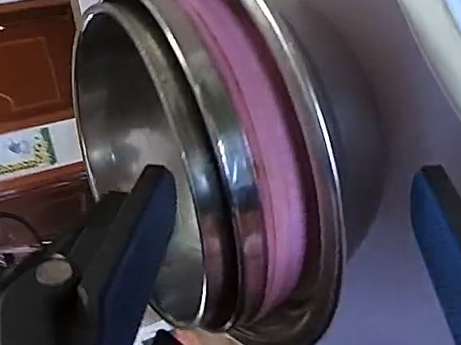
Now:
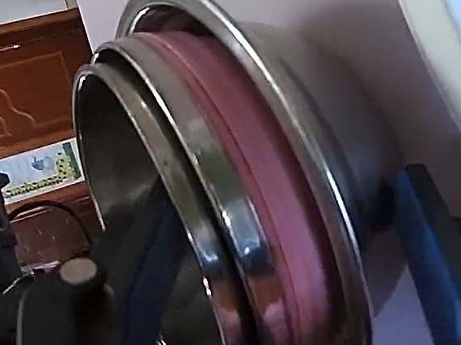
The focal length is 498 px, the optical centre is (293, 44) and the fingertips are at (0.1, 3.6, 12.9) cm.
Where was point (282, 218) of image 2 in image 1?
[271, 153]
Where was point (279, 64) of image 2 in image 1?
[279, 14]
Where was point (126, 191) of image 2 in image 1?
[121, 134]
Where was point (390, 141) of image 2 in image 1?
[372, 101]
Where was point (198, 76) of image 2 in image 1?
[204, 15]
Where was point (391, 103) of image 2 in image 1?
[375, 67]
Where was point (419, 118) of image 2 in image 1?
[401, 82]
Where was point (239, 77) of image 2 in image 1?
[243, 21]
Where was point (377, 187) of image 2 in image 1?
[361, 142]
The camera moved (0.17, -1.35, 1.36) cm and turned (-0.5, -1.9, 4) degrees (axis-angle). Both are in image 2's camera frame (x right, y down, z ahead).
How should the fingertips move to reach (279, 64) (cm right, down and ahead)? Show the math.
Match in image 1: (279, 14)
Lens distortion: small
Without the rotation = (279, 14) rotated by (0.5, 1.9, -4) degrees = (293, 10)
Disparity in y = 10 - 64 = -54 px
Pixels from centre = 10 - 44 = -34 px
Depth = (focal length × move down - pixels from centre × move ahead) / disparity = (498 × (-1.35) - (-34) × 1.36) / (-54) = (-672.3 - (-46.24)) / (-54) = -626.06 / (-54) = 11.6 cm
Right of the camera = (x - centre x) × depth / focal length = (279 - 293) × 11.6 / 498 = -0.3 cm
Down from the camera = (y - centre y) × depth / focal length = (64 - 44) × 11.6 / 498 = 0.5 cm
From the fingertips = (right, down, depth) - fingertips = (-0.3, 0.5, 11.6) - (0.1, 3.6, 12.9) = (-0.4, -3.1, -1.3) cm
Would closing now pinch that exact spot? no
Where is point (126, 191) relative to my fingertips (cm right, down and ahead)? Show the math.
Match in image 1: (121, 134)
Lens distortion: too large to triangulate
Depth ≈ 17.3 cm
Right of the camera ≈ -6.2 cm
Down from the camera ≈ 5.5 cm
From the fingertips = (right, down, depth) - fingertips = (-6.2, 5.5, 17.3) - (0.1, 3.6, 12.9) = (-6.3, 1.9, 4.4) cm
Would closing now pinch that exact spot? no
